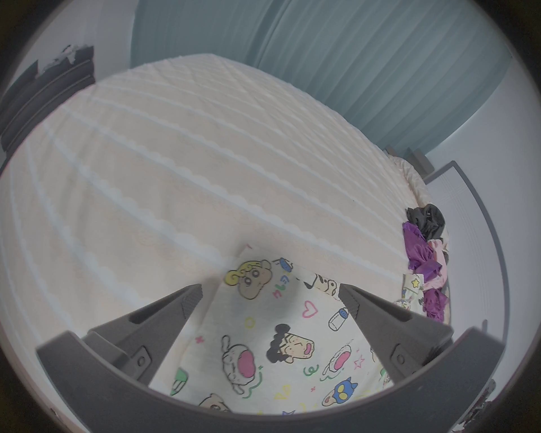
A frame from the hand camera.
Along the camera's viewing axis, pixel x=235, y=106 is 314 mm out.
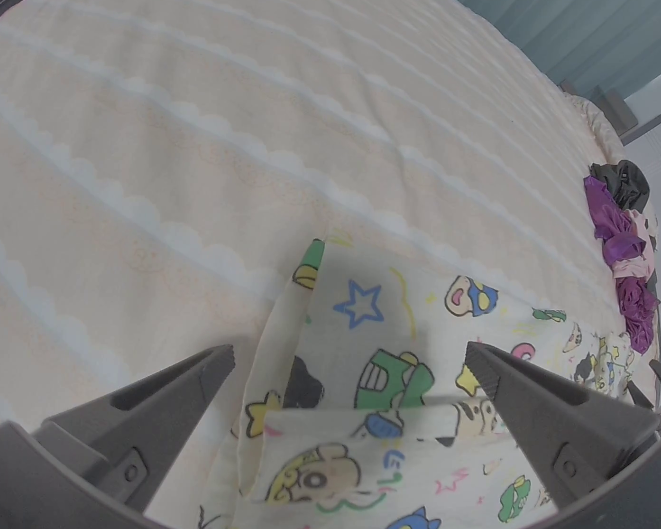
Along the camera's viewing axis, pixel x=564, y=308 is 219 mm out.
